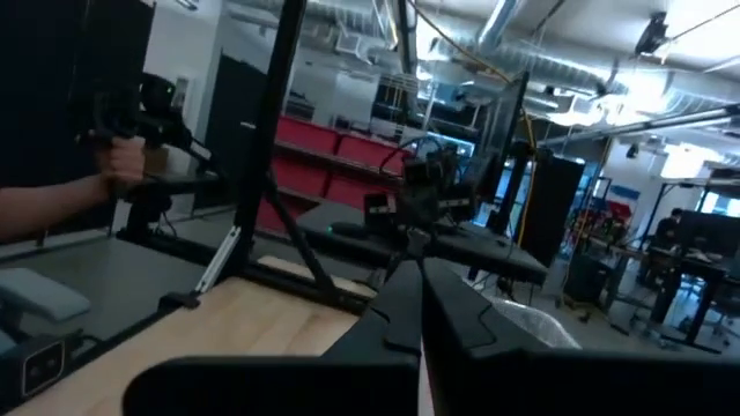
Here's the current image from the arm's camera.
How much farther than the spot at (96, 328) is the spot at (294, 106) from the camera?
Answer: 14 ft
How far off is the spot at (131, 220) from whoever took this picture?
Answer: 3 ft
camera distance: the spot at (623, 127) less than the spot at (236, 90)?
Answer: no
